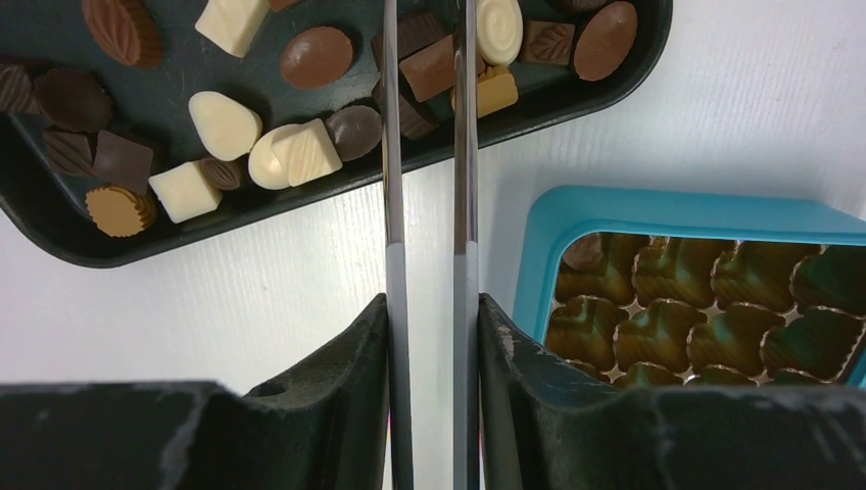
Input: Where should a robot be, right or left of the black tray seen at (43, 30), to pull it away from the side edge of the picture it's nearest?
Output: Right.
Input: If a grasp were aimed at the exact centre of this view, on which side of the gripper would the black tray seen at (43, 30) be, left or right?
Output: Left.
